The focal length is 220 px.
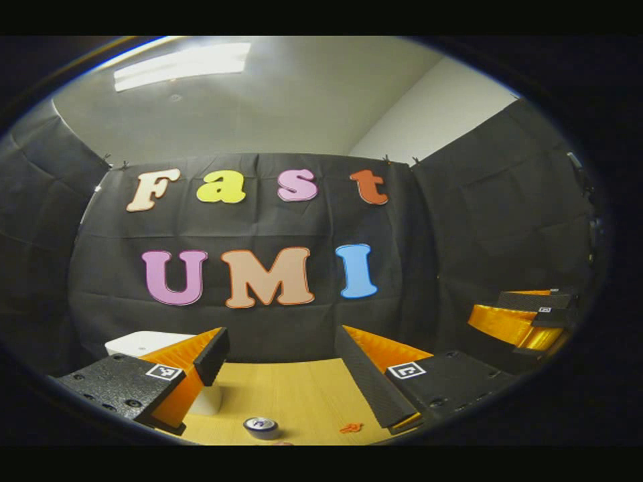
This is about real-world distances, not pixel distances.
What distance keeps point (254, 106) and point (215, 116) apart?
1.447ft

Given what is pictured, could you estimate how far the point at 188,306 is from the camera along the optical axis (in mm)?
684

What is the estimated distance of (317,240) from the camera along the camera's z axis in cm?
87.6

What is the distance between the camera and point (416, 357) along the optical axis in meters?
0.088

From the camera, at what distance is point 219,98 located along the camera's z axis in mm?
1480

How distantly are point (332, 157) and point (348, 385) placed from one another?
1195mm

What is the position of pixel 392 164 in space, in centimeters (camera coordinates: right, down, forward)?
(43.9, -51.1, 114.2)

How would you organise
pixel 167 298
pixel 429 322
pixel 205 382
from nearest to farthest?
pixel 205 382 → pixel 167 298 → pixel 429 322

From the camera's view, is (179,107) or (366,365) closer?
(366,365)

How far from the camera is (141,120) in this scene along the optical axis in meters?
1.287

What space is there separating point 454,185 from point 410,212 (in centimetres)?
28.6

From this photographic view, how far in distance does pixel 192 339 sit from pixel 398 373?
11.9 centimetres

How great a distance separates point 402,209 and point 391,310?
54.9cm

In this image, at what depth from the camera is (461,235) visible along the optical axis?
780 millimetres

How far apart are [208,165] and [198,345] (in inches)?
42.34

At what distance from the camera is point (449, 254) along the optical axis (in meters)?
0.853

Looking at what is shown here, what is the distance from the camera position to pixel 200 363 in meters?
0.076

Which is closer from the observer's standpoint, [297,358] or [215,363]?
[215,363]

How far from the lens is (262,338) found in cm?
73.7

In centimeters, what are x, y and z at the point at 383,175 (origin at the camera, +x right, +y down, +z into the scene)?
(35.7, -41.1, 109.5)

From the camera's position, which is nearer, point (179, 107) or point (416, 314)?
point (416, 314)

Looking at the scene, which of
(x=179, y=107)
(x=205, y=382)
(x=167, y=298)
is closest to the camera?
(x=205, y=382)

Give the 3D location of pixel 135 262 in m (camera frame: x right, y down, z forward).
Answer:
(-0.804, 0.110, 0.655)
